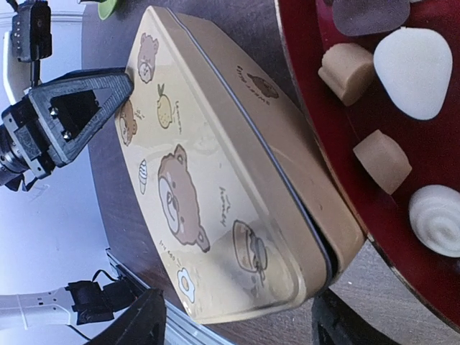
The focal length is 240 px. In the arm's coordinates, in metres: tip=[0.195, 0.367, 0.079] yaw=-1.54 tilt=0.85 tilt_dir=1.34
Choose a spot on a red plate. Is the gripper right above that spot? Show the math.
Red plate: at (428, 273)
Where the gripper would land: (242, 297)
Error right in the picture ≈ 0.066 m
Error up in the picture ≈ 0.013 m
Picture right, in the arm's axes = (cos(yaw), sin(yaw)) = (cos(-1.54), sin(-1.54)) = (0.031, -1.000)
Picture up, in the arm's axes = (-sin(yaw), cos(yaw)) = (1.000, 0.031)
Move = error right × picture right + error up × picture up = 0.066 × (0.031, -1.000) + 0.013 × (1.000, 0.031) = (0.015, -0.066) m
Goal = tip + move = (0.195, 0.367) + (0.015, -0.066) = (0.210, 0.301) m
Distance to move = √(0.015² + (-0.066)²) = 0.068 m
Lined up (within 0.02 m)? 0.068 ≥ 0.02, so no
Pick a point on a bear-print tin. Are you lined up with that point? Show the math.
Bear-print tin: at (254, 231)
Where the gripper would land: (242, 297)
Error right in the picture ≈ 0.005 m
Error up in the picture ≈ 0.034 m
Picture right, in the arm's axes = (cos(yaw), sin(yaw)) = (cos(-1.54), sin(-1.54)) = (0.031, -1.000)
Picture up, in the arm's axes = (-sin(yaw), cos(yaw)) = (1.000, 0.031)
Move = error right × picture right + error up × picture up = 0.005 × (0.031, -1.000) + 0.034 × (1.000, 0.031) = (0.034, -0.004) m
Goal = tip + move = (0.195, 0.367) + (0.034, -0.004) = (0.229, 0.363) m
Distance to move = √(0.034² + (-0.004)²) = 0.034 m
Lined up (within 0.02 m)? 0.034 ≥ 0.02, so no
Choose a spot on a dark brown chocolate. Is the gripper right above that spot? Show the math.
Dark brown chocolate: at (356, 17)
Where the gripper would land: (242, 297)
Error right in the picture ≈ 0.028 m
Error up in the picture ≈ 0.116 m
Picture right, in the arm's axes = (cos(yaw), sin(yaw)) = (cos(-1.54), sin(-1.54)) = (0.031, -1.000)
Picture up, in the arm's axes = (-sin(yaw), cos(yaw)) = (1.000, 0.031)
Move = error right × picture right + error up × picture up = 0.028 × (0.031, -1.000) + 0.116 × (1.000, 0.031) = (0.117, -0.024) m
Goal = tip + move = (0.195, 0.367) + (0.117, -0.024) = (0.312, 0.343) m
Distance to move = √(0.117² + (-0.024)²) = 0.119 m
Lined up (within 0.02 m)? 0.119 ≥ 0.02, so no
